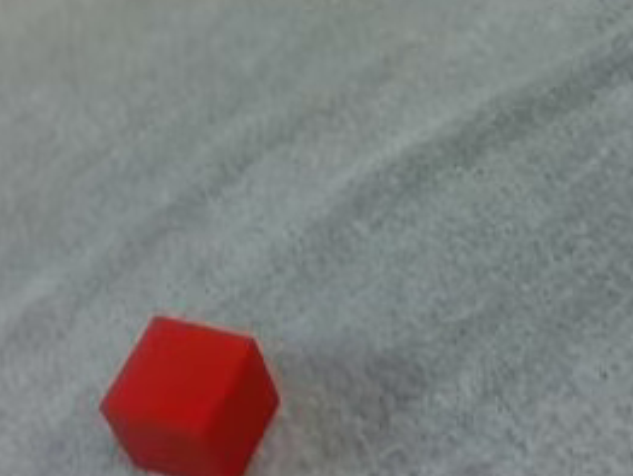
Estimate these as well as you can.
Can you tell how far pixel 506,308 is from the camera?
54.5cm

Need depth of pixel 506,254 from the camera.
56.0cm

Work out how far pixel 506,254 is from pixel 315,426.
10.0cm

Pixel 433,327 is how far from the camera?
54.5cm

